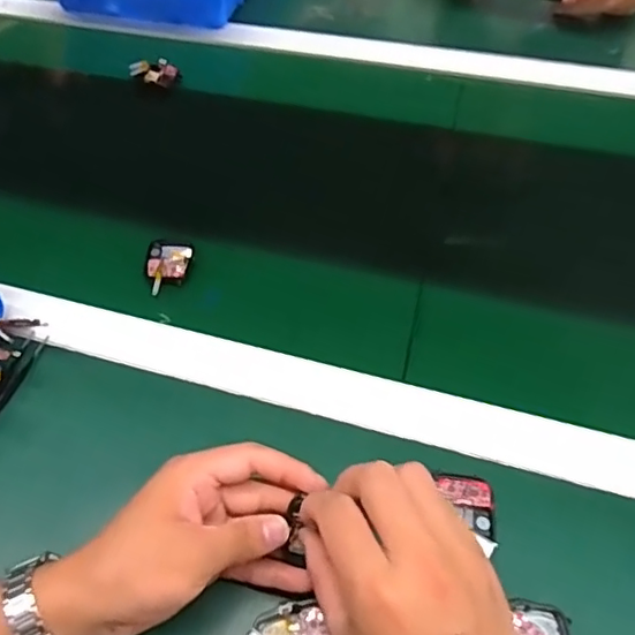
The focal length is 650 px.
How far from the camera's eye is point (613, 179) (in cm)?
99.5

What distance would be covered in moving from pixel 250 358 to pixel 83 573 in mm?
229

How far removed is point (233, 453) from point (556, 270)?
84.7 centimetres

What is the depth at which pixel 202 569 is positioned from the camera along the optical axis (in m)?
0.322

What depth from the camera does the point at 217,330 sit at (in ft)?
1.623

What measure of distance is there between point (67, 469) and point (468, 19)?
689 mm

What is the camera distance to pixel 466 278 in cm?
116.8

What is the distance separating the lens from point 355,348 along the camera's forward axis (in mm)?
503

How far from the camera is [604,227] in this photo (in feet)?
3.332

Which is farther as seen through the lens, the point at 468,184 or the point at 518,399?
the point at 468,184

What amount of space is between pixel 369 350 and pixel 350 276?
0.060 m

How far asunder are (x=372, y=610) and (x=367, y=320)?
259 mm

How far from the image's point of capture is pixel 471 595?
11.41 inches

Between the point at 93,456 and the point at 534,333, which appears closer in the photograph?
the point at 93,456

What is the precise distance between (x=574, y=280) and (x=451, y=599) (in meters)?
0.859

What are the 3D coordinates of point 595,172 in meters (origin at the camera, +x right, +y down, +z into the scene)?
(0.400, -0.215, 1.011)

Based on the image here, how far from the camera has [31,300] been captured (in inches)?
18.77

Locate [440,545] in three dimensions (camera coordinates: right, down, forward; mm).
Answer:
(51, 97, 291)

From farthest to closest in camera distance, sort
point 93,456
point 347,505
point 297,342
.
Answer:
1. point 297,342
2. point 93,456
3. point 347,505

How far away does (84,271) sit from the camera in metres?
0.721

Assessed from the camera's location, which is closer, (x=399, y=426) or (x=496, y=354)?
(x=399, y=426)

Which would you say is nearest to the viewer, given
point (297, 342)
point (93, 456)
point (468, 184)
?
point (93, 456)

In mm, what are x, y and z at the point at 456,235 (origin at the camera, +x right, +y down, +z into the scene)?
(235, -144, 1170)
